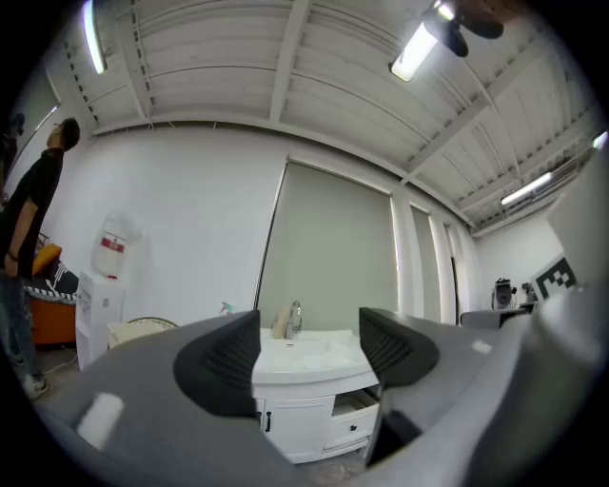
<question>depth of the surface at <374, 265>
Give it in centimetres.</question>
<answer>139.5</answer>
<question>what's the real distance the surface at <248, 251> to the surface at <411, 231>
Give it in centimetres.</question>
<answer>180.5</answer>
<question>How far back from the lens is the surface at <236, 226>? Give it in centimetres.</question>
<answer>100.4</answer>
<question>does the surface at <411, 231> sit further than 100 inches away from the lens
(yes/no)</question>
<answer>no</answer>
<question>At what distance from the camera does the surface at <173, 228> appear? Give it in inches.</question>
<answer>33.9</answer>
